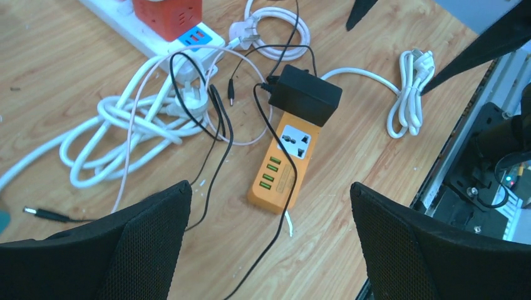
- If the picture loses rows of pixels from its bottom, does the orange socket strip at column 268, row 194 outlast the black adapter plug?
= no
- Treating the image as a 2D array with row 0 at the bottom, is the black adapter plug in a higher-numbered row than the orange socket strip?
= yes
